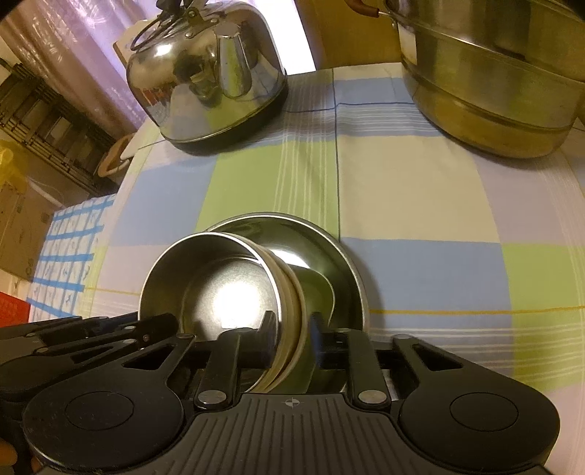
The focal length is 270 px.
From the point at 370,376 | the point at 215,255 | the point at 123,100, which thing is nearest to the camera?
the point at 370,376

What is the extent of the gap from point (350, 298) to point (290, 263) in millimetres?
68

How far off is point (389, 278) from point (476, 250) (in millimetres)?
95

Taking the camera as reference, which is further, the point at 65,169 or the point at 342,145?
the point at 65,169

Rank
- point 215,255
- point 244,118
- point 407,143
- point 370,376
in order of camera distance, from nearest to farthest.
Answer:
1. point 370,376
2. point 215,255
3. point 407,143
4. point 244,118

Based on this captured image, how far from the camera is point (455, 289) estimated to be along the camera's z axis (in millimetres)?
214

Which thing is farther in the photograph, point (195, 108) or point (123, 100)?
point (123, 100)

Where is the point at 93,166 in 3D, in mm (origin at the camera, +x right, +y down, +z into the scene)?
(-1520, -661, 1619)

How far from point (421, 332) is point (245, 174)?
0.28 metres

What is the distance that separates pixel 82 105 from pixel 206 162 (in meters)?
1.93

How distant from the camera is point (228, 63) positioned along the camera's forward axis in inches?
9.11

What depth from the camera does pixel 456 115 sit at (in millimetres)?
232

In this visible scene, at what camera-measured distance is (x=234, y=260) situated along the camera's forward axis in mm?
177

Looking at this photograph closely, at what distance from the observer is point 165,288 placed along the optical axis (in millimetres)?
170

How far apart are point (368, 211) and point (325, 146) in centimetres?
11.3

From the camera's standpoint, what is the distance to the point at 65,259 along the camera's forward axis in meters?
0.87

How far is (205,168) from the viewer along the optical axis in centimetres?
37.2

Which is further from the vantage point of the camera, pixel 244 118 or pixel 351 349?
pixel 244 118

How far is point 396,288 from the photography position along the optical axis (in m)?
0.23

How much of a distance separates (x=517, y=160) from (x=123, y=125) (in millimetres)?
2150

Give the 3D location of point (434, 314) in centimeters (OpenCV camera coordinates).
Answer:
(12.6, 5.5, 21.2)

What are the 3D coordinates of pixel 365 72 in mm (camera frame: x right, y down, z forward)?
(125, -301, 374)

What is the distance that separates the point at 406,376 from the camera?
0.231 ft
